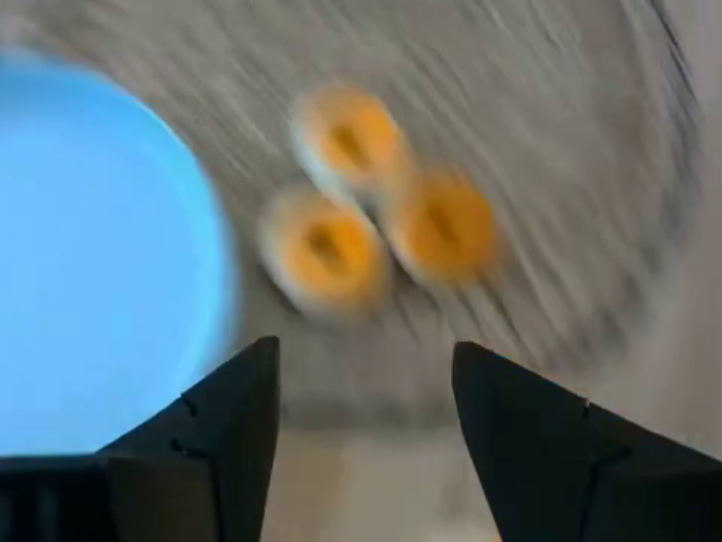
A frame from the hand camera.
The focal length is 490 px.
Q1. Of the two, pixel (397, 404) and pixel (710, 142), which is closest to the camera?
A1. Pixel (397, 404).

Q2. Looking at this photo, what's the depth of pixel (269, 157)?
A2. Approximately 23.5 cm.

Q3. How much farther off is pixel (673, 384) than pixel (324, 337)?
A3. Approximately 3.4 cm.

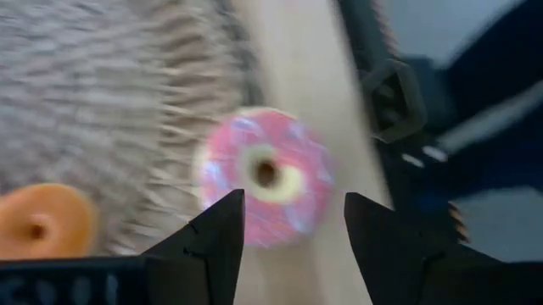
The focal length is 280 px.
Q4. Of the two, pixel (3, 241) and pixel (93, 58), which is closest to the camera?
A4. Pixel (3, 241).

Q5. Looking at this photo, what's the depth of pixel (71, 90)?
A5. Approximately 18.0 cm.

